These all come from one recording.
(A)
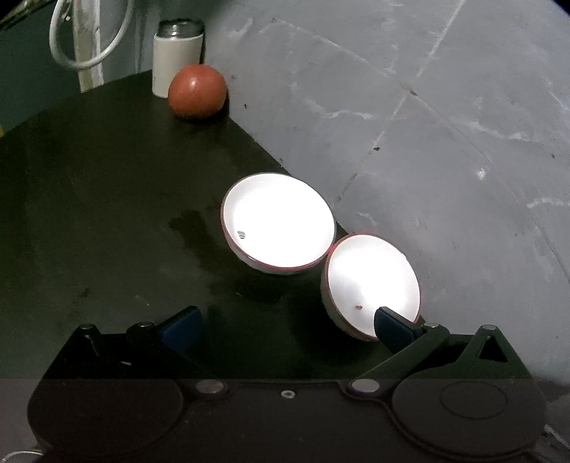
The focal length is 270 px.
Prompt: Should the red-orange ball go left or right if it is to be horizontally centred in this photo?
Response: Right.

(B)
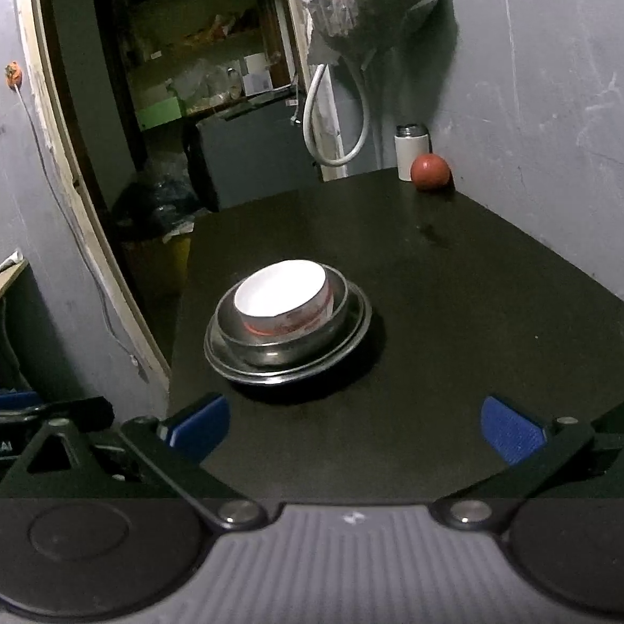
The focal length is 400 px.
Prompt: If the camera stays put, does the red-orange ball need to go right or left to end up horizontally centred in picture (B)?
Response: Left.

